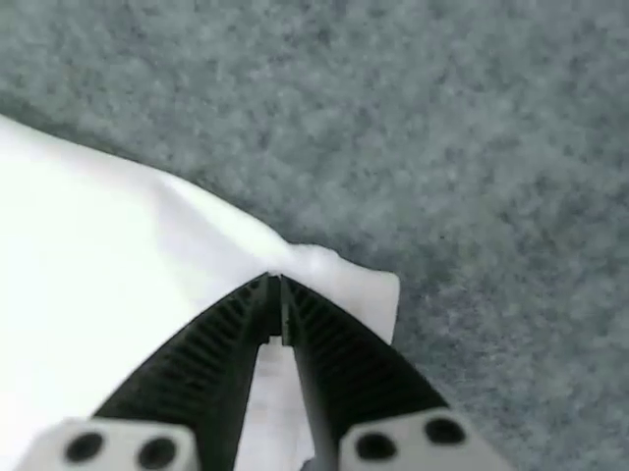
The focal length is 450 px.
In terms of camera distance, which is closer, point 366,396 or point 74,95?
point 366,396

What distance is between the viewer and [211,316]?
10.8cm

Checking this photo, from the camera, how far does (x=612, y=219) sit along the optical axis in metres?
0.119

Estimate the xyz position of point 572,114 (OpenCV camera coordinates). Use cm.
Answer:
(6.4, -2.8, 10.9)

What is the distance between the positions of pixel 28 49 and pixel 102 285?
0.201 ft

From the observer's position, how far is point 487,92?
0.351 feet

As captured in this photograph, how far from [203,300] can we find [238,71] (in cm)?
6.3

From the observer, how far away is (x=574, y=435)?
0.483ft

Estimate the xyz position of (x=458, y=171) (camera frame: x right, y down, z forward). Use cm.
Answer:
(3.8, -1.5, 11.4)

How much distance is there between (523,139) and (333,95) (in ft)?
0.159

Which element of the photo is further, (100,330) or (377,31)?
(100,330)

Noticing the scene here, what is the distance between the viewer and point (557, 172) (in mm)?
114

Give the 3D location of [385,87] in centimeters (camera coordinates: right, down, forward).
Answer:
(1.8, -3.4, 10.6)

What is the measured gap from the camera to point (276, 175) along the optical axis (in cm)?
11.4

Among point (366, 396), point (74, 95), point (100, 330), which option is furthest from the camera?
point (100, 330)

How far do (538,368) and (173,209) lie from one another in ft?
0.385

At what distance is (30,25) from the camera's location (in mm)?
101

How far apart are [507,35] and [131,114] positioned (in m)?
0.090

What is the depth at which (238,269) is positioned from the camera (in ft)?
0.402

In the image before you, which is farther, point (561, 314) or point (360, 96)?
point (561, 314)

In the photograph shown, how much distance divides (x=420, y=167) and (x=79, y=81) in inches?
3.35

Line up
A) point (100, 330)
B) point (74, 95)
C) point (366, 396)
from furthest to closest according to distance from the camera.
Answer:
1. point (100, 330)
2. point (74, 95)
3. point (366, 396)

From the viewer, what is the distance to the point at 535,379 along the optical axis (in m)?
0.139
